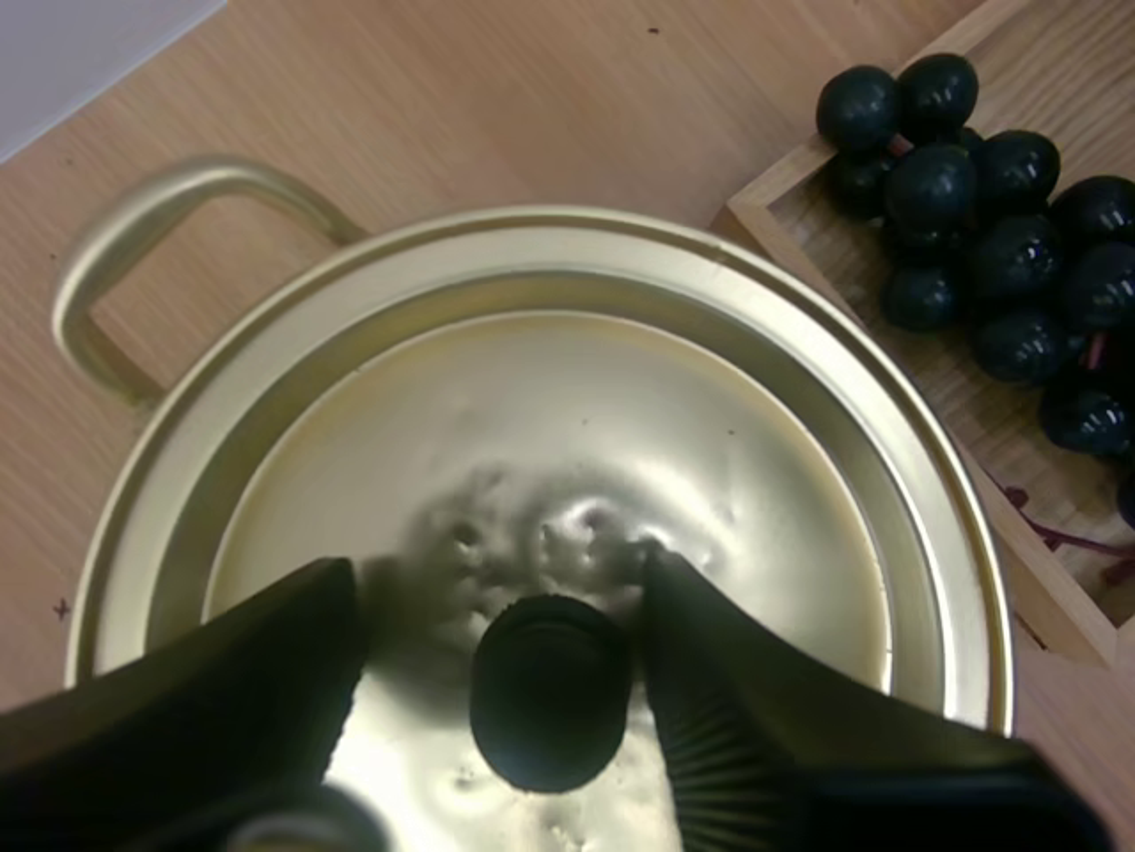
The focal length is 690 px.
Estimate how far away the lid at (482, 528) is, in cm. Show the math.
Real span ≈ 16.3 cm
Edge pixels: (99, 532), (985, 525)
Span in the image = √((985 − 99)² + (532 − 525)²) = 886 px
Distance from the camera = focal length × real span / span in the image = 690 × 16.3 / 886 = 12.7 cm
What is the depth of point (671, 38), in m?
0.216
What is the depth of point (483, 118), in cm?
21.2
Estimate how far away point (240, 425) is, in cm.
12.7
